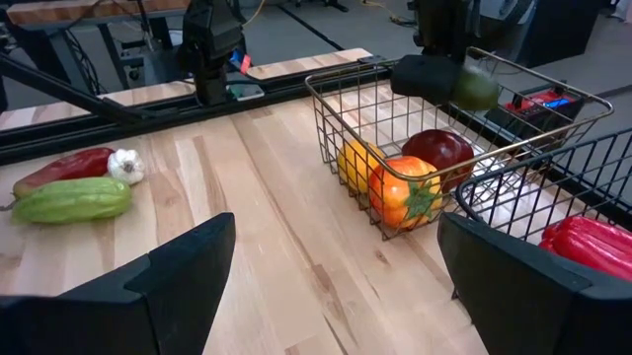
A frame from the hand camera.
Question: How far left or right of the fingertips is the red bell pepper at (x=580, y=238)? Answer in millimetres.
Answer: right by 223mm

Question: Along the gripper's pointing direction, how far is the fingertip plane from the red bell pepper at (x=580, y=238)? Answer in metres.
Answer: 0.149m

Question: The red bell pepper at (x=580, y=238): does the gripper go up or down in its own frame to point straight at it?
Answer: down

